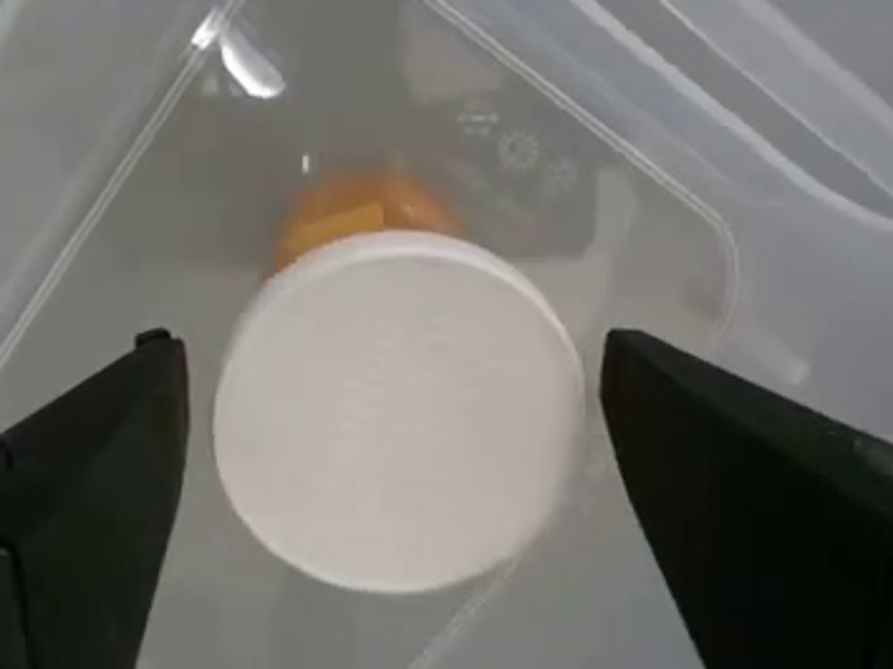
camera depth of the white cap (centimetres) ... 10
